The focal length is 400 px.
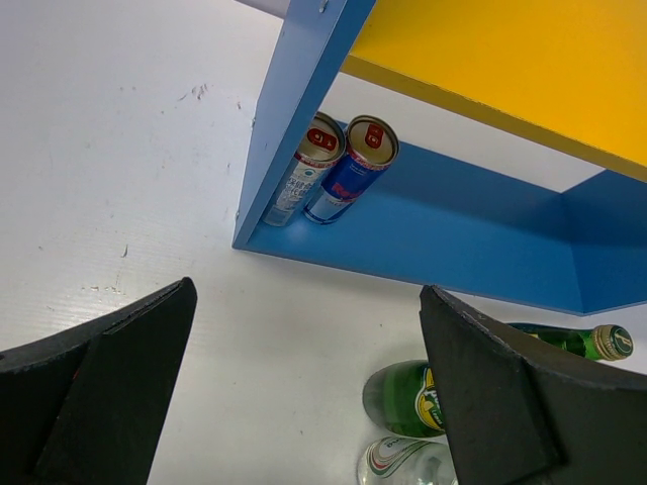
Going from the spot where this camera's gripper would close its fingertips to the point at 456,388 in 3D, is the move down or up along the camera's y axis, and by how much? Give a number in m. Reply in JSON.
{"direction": "down", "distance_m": 0.022}

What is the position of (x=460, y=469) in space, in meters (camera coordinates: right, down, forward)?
(0.037, 0.061, 0.106)

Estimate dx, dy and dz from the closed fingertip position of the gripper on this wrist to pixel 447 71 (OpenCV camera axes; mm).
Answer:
(72, -109, 58)

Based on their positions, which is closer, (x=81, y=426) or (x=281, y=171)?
(x=81, y=426)

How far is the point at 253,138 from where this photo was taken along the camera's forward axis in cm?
44.1

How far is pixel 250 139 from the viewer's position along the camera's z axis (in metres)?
0.474

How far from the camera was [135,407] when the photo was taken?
0.338 feet

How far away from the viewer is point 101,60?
1.444ft

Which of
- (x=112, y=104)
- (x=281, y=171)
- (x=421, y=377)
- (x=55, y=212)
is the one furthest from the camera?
(x=112, y=104)

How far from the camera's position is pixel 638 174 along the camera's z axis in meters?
0.255

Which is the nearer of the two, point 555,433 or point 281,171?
point 555,433

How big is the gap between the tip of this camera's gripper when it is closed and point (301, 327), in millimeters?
276

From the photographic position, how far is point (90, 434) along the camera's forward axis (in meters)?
0.083

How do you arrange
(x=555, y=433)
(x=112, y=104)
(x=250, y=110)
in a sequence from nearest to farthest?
(x=555, y=433) < (x=112, y=104) < (x=250, y=110)

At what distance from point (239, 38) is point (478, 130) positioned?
38.7 centimetres

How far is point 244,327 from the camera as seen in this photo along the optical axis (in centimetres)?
39.5

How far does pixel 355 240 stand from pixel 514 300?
0.240m

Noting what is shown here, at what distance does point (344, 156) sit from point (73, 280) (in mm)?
268

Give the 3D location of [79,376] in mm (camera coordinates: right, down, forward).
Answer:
(-49, 26, 79)

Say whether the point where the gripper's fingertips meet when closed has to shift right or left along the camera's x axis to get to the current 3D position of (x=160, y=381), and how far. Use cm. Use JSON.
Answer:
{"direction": "left", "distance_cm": 4.3}

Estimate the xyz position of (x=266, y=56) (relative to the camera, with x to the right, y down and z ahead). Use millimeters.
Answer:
(-75, -254, 529)

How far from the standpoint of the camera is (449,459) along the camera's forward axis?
296mm

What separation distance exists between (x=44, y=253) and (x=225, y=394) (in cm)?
20.9

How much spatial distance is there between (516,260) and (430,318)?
18.69 inches

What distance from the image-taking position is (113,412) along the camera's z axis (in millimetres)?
92

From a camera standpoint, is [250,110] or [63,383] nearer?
[63,383]

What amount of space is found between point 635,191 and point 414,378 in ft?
1.422
